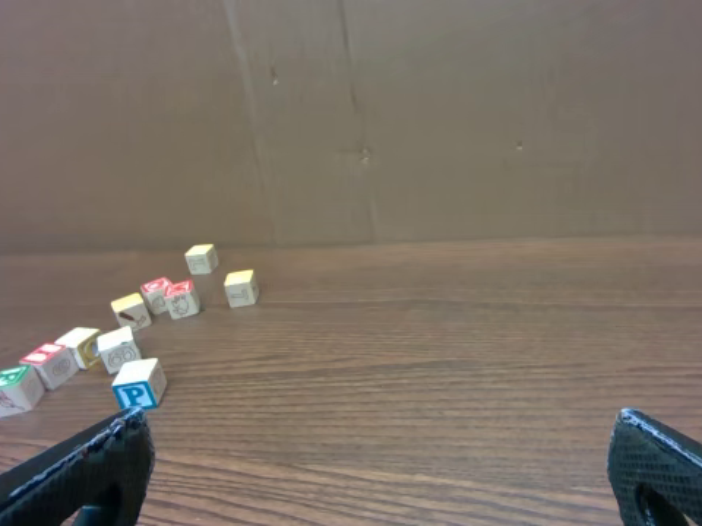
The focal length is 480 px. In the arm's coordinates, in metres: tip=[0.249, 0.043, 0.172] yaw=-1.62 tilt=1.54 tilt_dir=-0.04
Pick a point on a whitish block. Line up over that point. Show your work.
Whitish block: pixel (12, 393)
Spot straight below the gripper: below the image
Error right in the image ≈ -0.340 m
Error up in the image ≈ 0.240 m
Image right, in the arm's axes = (cos(yaw), sin(yaw)) = (cos(-1.62), sin(-1.62)) = (-0.049, -0.999)
Image up, in the arm's axes = (-sin(yaw), cos(yaw)) = (0.999, -0.049)
Move = error right × image right + error up × image up = -0.340 × (-0.049, -0.999) + 0.240 × (0.999, -0.049) = (0.256, 0.328) m
New position = tip + move = (0.249, 0.043) + (0.256, 0.328) = (0.505, 0.371) m
Length of the move = √(0.256² + 0.328²) = 0.416 m
Lined up before the move (within 0.02 m)? 0.416 ≥ 0.02, so no
